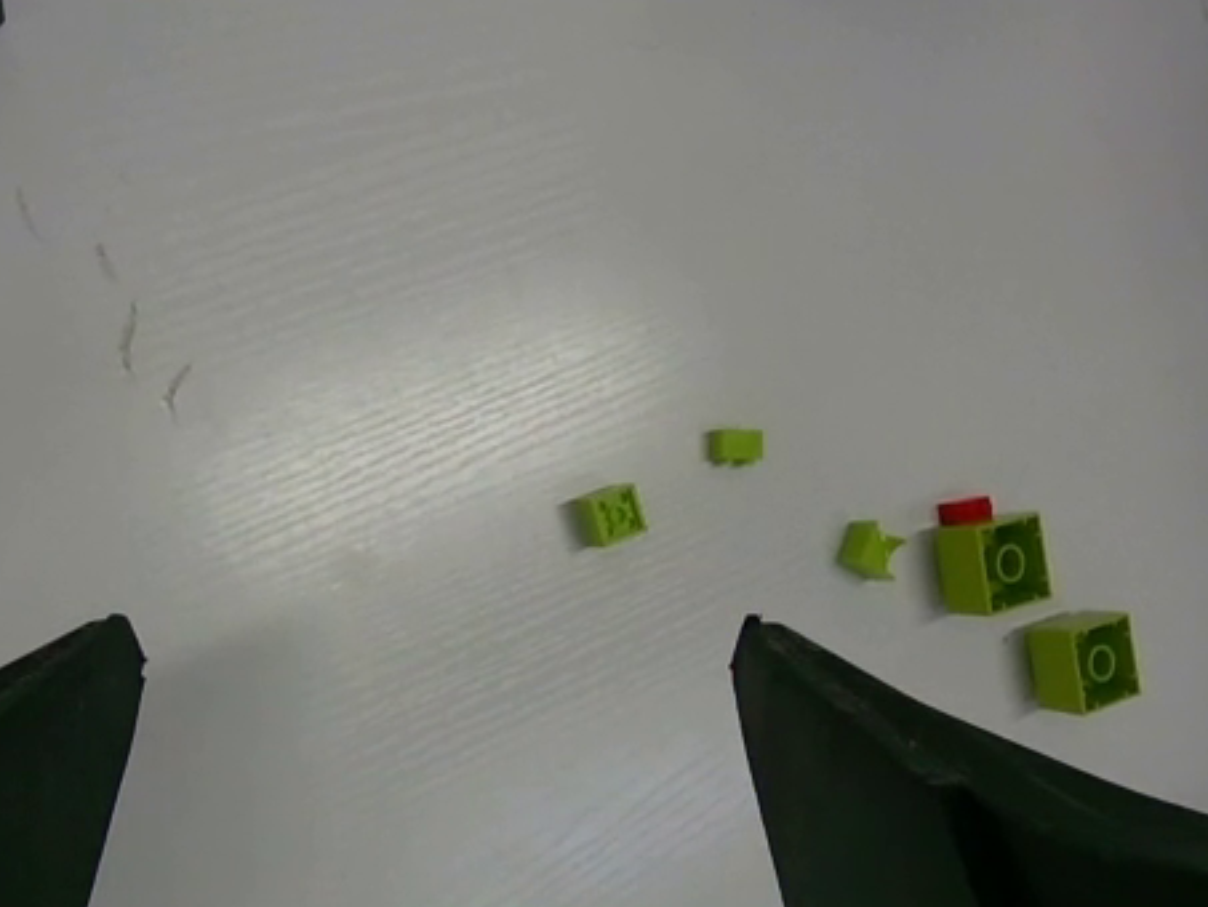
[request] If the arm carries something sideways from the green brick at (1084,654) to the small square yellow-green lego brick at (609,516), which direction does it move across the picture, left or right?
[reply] left
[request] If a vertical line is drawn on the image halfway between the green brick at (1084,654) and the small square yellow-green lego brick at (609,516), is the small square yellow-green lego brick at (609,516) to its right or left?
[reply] left
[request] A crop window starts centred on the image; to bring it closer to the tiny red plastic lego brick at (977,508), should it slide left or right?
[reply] right
